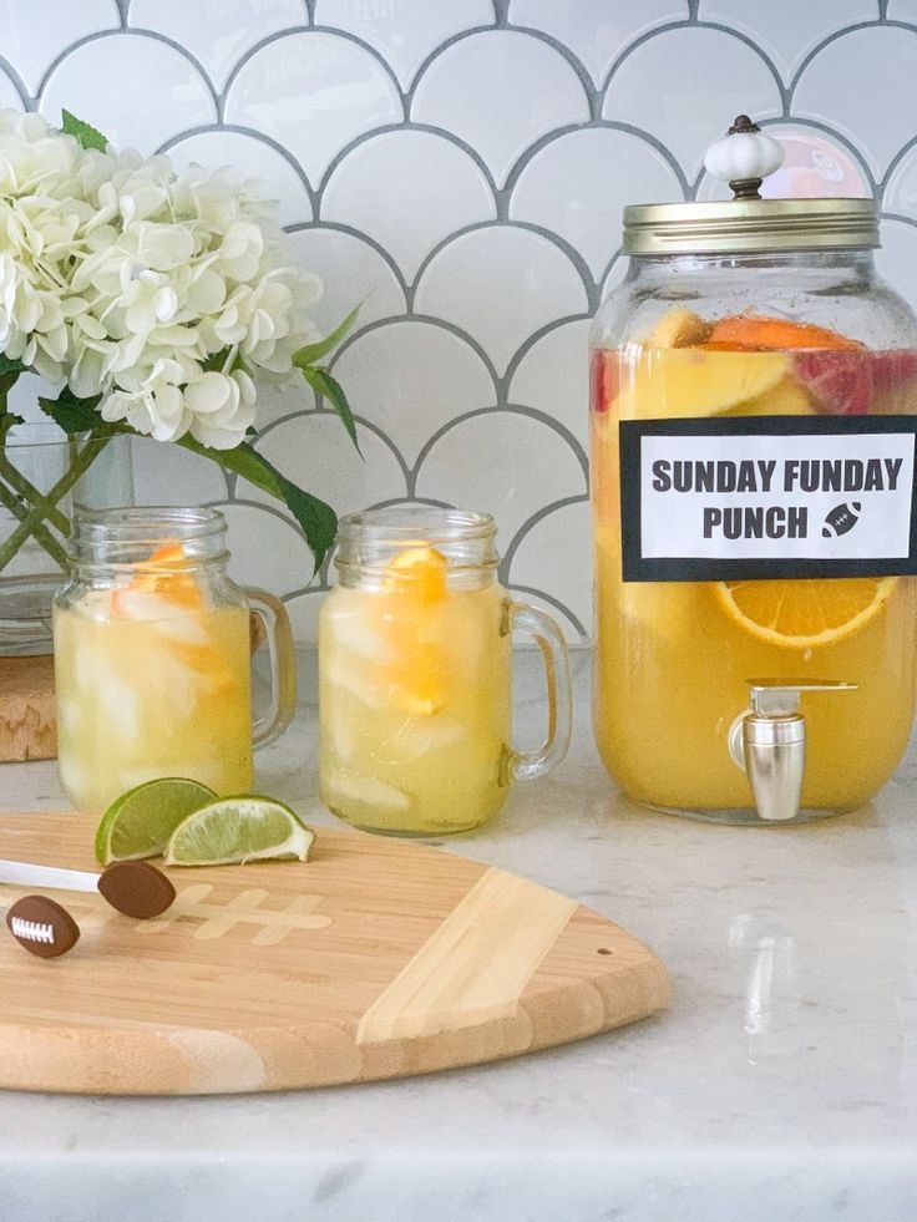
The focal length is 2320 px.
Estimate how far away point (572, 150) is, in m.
1.18
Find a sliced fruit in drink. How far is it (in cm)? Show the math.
Pixel: (804, 608)
Opposite edges: (724, 611), (885, 604)
Span in pixels = sqrt((885 - 724)**2 + (611 - 604)**2) = 161 px
Real span ~ 6.8 cm
Distance from the camera = focal length * real span / span in pixels = 2320 * 6.8 / 161 = 98.0 cm
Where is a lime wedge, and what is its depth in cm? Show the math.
Pixel: (239, 833)
Opposite edges: (168, 842), (310, 828)
Span in pixels = sqrt((310 - 168)**2 + (842 - 828)**2) = 143 px
Real span ~ 5.8 cm
Distance from the camera = focal length * real span / span in pixels = 2320 * 5.8 / 143 = 94.1 cm
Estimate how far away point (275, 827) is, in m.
0.94
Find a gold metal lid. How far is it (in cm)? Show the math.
Pixel: (753, 227)
Opposite edges: (626, 229), (877, 222)
Span in pixels = sqrt((877 - 626)**2 + (229 - 222)**2) = 251 px
Real span ~ 10.4 cm
Distance from the camera = focal length * real span / span in pixels = 2320 * 10.4 / 251 = 96.1 cm
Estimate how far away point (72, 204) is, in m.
1.03
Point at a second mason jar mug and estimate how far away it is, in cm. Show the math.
Pixel: (426, 675)
Opposite edges: (419, 508), (431, 832)
Span in pixels = sqrt((431 - 419)**2 + (832 - 508)**2) = 324 px
Real span ~ 13.9 cm
Distance from the camera = focal length * real span / span in pixels = 2320 * 13.9 / 324 = 99.5 cm
